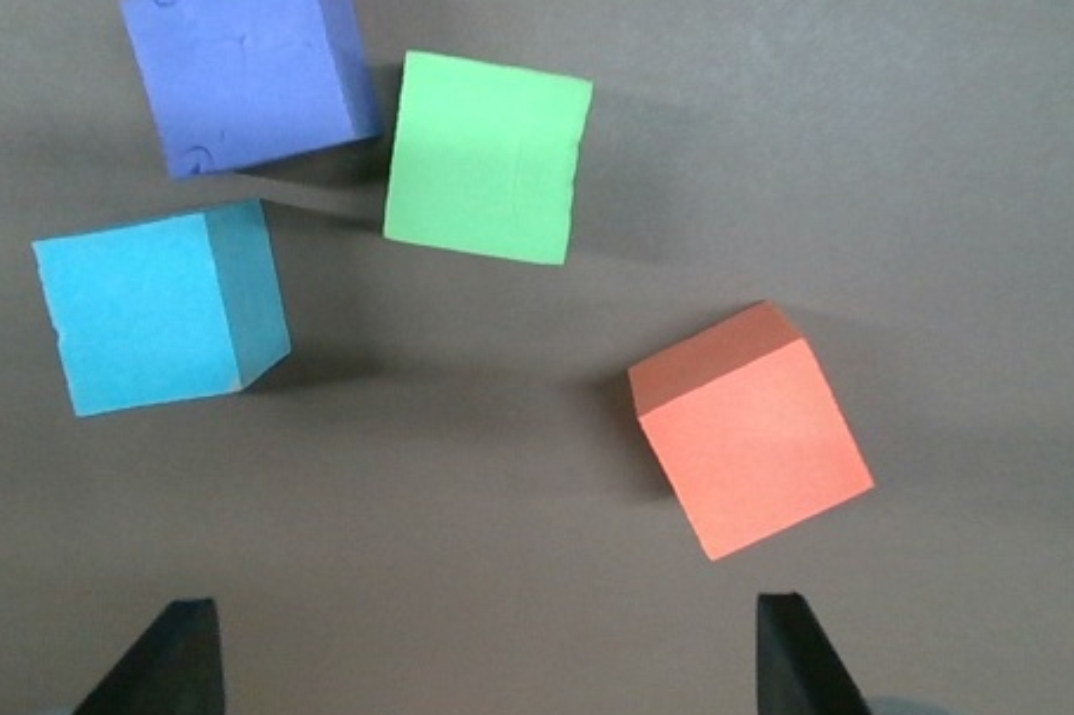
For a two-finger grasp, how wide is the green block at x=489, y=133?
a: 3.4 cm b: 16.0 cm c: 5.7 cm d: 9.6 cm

c

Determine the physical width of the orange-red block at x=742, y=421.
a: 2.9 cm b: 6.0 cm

b

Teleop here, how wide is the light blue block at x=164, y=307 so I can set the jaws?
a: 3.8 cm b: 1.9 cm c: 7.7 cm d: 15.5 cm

c

